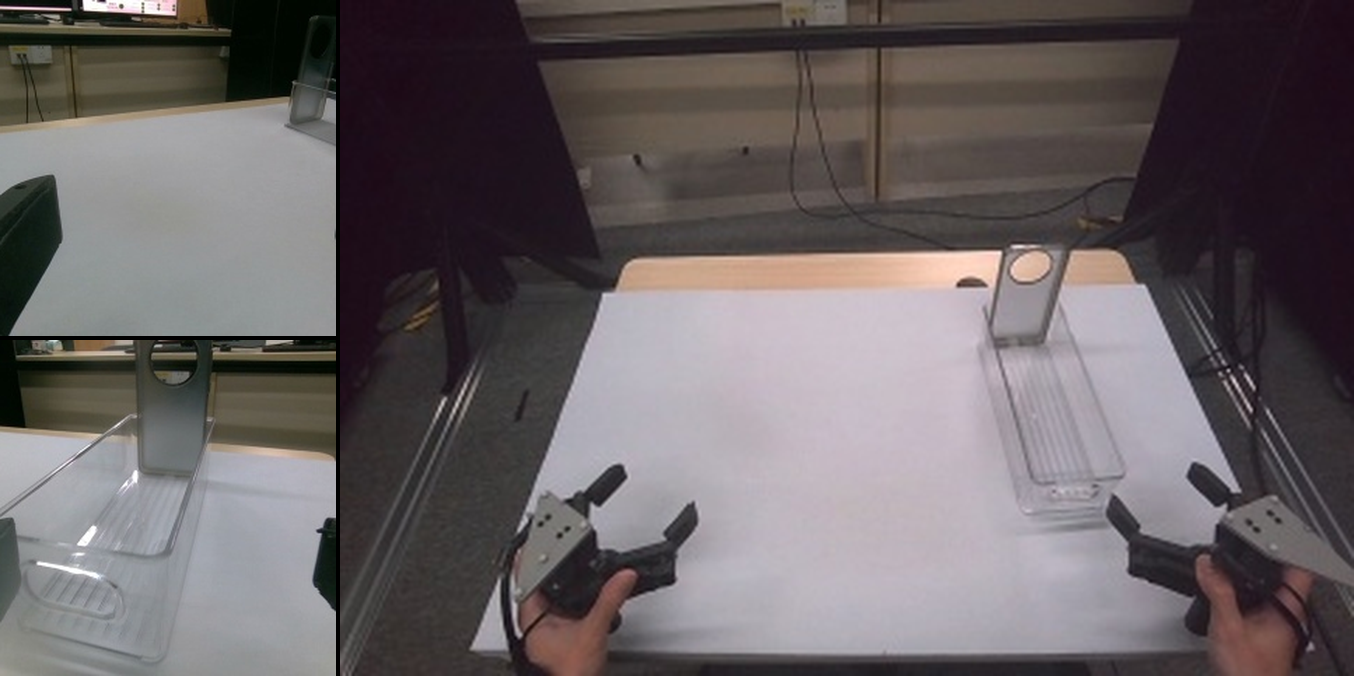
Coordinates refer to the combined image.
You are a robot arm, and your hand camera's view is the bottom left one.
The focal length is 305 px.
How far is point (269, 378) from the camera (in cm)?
132.1
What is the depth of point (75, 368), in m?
1.530
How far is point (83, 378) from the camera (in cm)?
156.6
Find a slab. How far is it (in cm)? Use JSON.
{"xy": [171, 409], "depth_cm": 33.6}
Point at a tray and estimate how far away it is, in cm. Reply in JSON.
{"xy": [73, 472], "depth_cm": 23.9}
